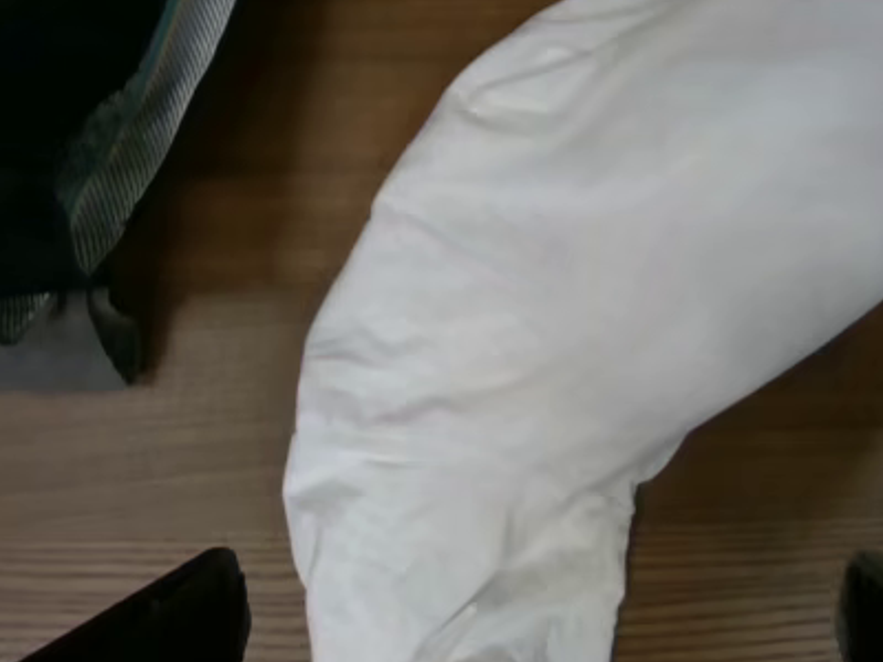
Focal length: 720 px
(1) What is the distance that the fingertips are from the white fabric located at column 731, row 175?
Solution: Around 8.9 inches
(2) On which side, left or right, of the fingers is the black garment located at column 1, row 20?
Solution: Left
(3) Range to the black garment located at column 1, row 20?
Solution: Around 9.2 inches
